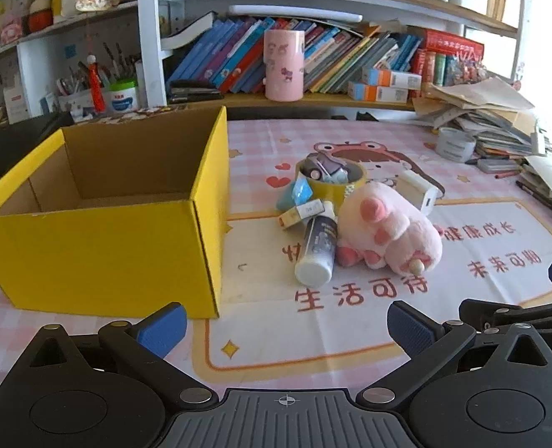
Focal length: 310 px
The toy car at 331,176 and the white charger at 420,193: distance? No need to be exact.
11 centimeters
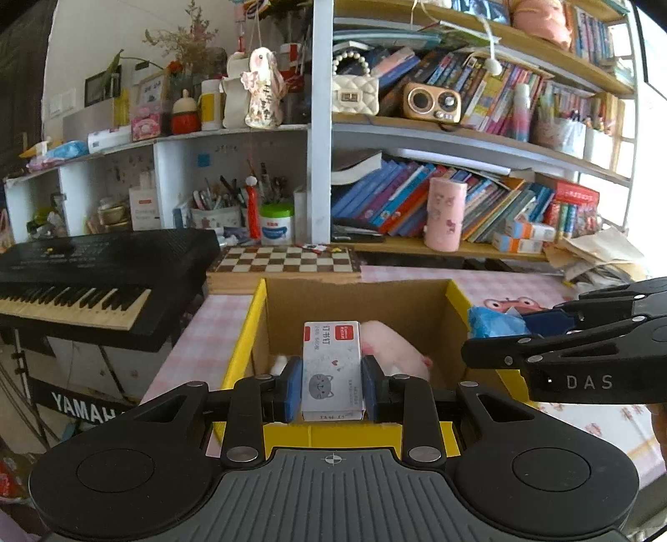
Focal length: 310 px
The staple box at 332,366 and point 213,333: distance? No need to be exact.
36 centimeters
